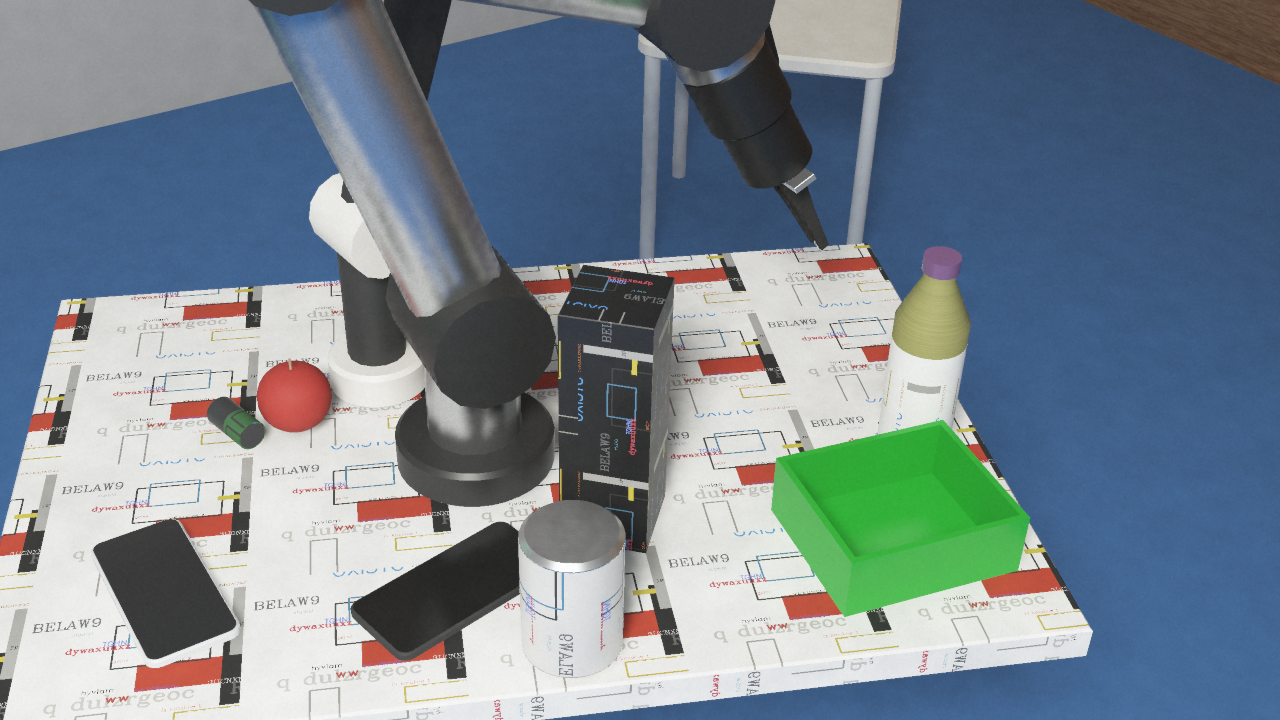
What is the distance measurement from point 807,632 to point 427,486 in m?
0.328

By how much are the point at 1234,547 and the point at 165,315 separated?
1.586 meters

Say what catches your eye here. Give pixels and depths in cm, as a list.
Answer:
- battery [236,422]: 126.5 cm
- phone [443,593]: 112.7 cm

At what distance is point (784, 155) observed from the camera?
1.224m

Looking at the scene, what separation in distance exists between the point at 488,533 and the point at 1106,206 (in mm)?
2221

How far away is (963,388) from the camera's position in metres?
2.543

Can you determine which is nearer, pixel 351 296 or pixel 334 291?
pixel 351 296

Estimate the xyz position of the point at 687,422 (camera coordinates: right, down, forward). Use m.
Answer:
(0.042, 0.055, 1.320)

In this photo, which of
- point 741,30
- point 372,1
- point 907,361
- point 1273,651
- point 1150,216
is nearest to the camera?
point 372,1

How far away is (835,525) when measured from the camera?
1.209 meters

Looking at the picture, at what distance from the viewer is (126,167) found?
3.110 m

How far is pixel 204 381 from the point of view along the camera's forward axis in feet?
4.437

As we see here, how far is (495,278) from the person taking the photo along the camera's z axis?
114.7 centimetres

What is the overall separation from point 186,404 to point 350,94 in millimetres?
441

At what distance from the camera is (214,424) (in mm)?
1286

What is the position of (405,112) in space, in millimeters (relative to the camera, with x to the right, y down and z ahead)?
(-160, -169, 1028)

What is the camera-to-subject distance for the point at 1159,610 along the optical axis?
6.950 ft

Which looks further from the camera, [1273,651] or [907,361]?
[1273,651]
